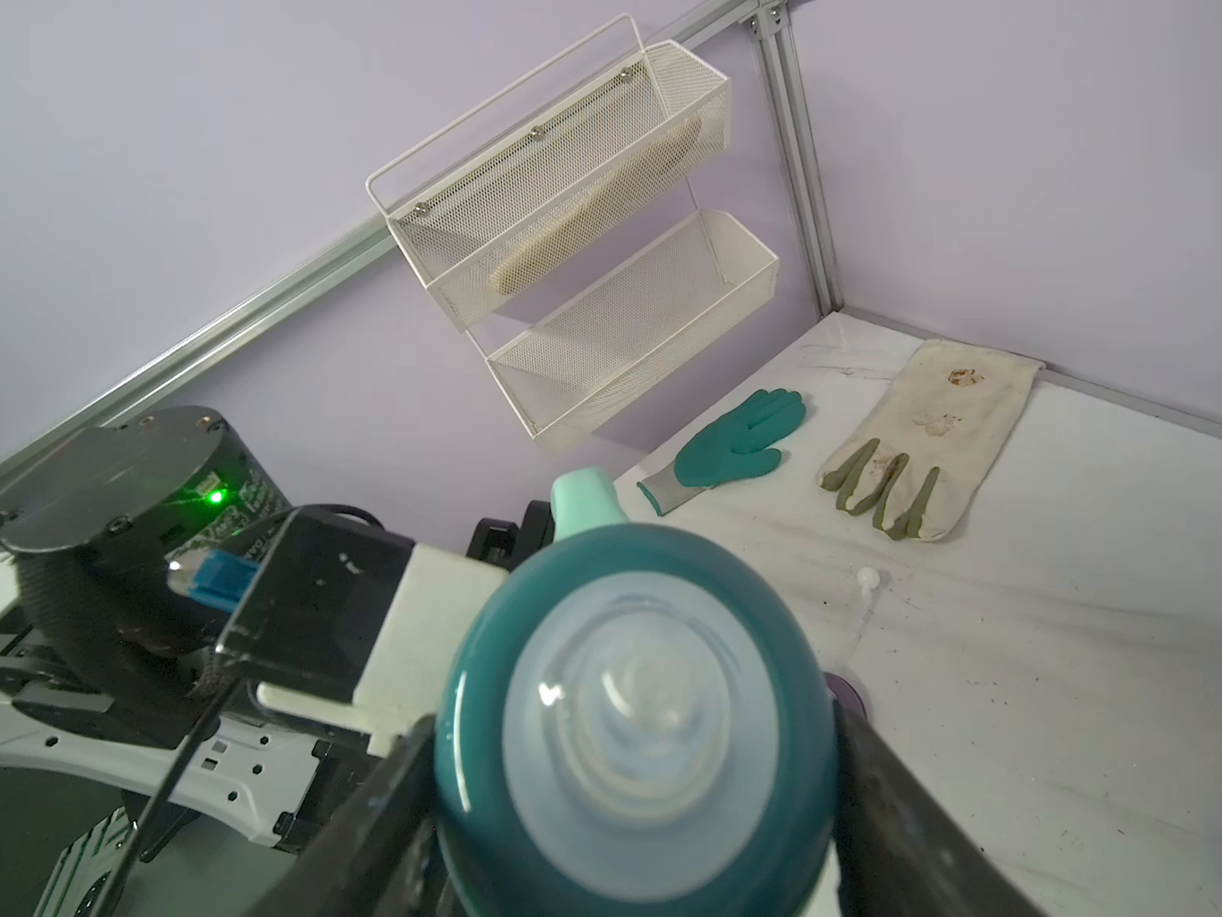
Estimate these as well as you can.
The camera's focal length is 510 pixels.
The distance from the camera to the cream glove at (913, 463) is 521 mm.
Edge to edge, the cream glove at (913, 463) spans 131 mm.
